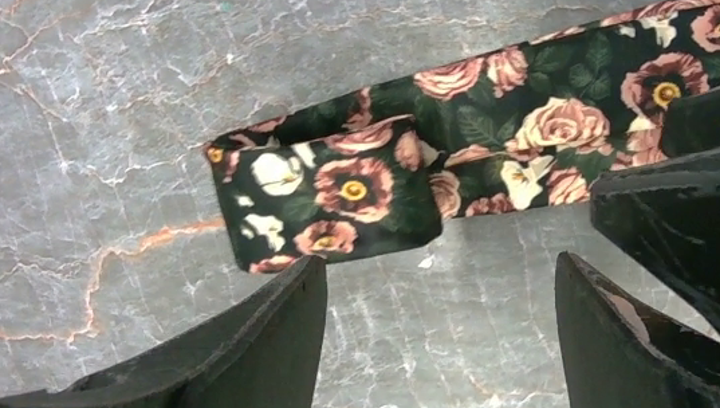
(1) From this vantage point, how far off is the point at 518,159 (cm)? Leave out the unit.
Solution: 18.3
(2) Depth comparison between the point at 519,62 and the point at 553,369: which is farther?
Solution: point at 553,369
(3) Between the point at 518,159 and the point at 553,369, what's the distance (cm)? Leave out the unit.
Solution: 7.9
